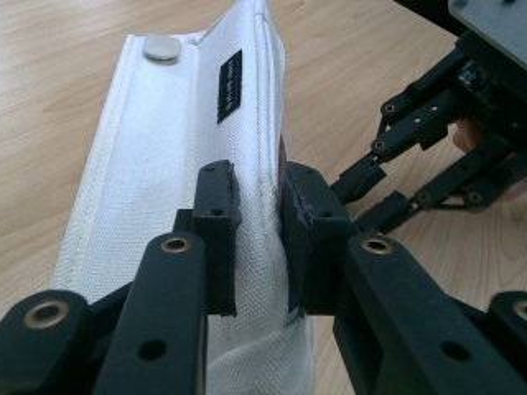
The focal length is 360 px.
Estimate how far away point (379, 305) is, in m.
0.061
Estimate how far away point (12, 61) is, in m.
0.235
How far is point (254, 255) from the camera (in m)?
0.100
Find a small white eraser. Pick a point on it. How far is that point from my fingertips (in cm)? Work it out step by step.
Where the fingertips would meet: at (264, 221), depth ≈ 11.4 cm
Small white eraser: at (162, 45), depth ≈ 24.9 cm
Forward = object depth − fingertip depth = 24.9 − 11.4 = 13.5 cm
Right of the fingertips ≈ -6.0 cm
Down from the fingertips ≈ -11.4 cm
Straight-line distance = √(forward² + right² + down²) = √(13.5² + (-6.0)² + (-11.4)²) = 18.7 cm
